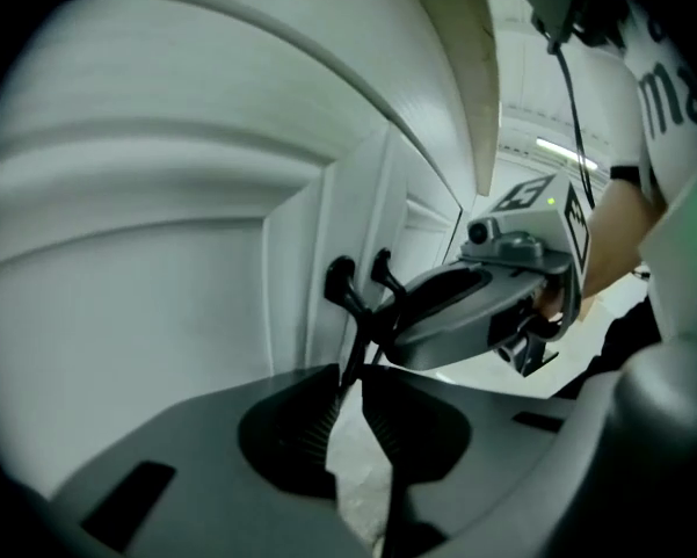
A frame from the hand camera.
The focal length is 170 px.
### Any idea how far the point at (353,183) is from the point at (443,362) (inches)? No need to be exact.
4 in

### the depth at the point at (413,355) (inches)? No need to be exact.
3 in

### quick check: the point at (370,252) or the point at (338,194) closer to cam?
the point at (338,194)

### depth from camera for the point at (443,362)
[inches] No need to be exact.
3 in

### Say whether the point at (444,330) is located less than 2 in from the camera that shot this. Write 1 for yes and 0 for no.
0

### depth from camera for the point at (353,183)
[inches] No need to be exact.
3 in

